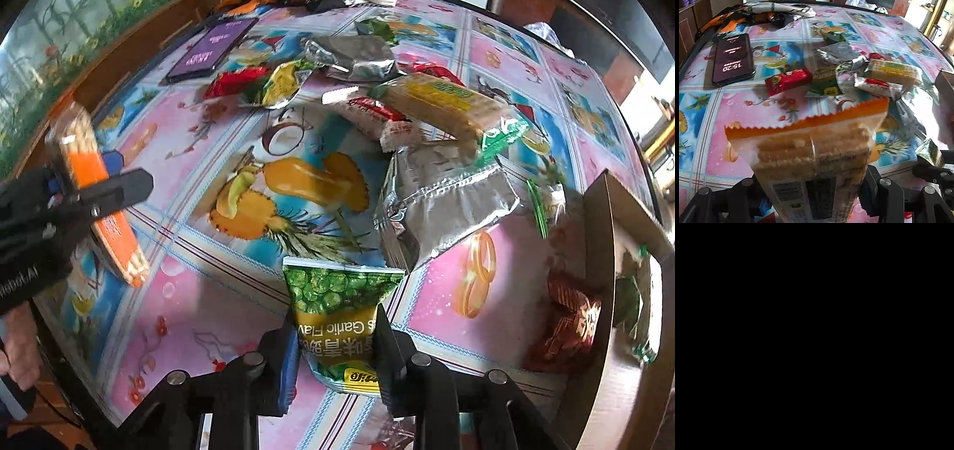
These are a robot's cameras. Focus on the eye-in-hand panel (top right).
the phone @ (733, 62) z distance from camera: 233 millimeters
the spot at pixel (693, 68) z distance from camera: 228 millimeters
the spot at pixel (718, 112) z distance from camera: 183 millimeters
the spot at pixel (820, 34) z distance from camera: 341 millimeters
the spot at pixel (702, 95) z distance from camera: 196 millimeters
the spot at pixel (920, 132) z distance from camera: 189 millimeters
